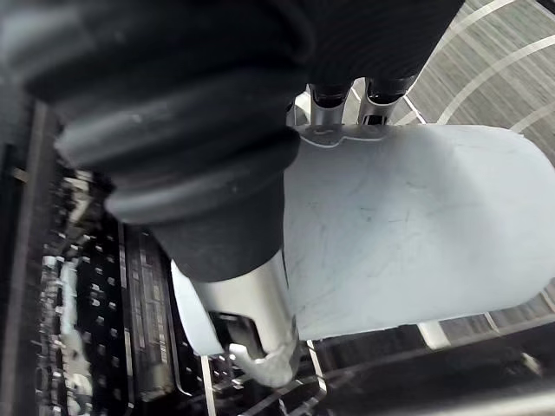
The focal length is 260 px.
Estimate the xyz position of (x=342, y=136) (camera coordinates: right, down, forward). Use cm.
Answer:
(2.6, -3.0, 9.5)

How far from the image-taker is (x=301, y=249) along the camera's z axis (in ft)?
0.304

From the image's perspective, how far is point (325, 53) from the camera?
73 mm

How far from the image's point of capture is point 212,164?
56 millimetres

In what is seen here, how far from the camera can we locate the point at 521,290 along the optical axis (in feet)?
0.312

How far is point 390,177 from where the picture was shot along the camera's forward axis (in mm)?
93

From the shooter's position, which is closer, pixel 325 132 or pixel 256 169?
pixel 256 169

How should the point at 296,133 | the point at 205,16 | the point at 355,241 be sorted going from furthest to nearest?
the point at 355,241, the point at 296,133, the point at 205,16

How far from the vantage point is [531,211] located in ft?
0.307

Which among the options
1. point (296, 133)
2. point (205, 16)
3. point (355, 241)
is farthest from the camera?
point (355, 241)

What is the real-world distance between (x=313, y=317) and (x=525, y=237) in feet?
0.265

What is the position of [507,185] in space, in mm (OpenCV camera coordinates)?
(87, -12, 96)

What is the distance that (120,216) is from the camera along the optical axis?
0.201 feet

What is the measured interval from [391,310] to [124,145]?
92mm

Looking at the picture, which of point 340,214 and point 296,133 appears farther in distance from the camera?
point 340,214

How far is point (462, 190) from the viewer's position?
0.096m

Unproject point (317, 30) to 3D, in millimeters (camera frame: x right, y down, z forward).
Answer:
(11, -45, 62)

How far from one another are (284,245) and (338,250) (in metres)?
0.020

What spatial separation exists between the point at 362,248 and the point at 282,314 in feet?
0.116

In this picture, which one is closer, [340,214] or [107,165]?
[107,165]

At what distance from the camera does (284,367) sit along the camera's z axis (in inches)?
3.30

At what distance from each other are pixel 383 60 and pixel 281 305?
8.1 cm

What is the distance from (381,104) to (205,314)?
0.109 meters
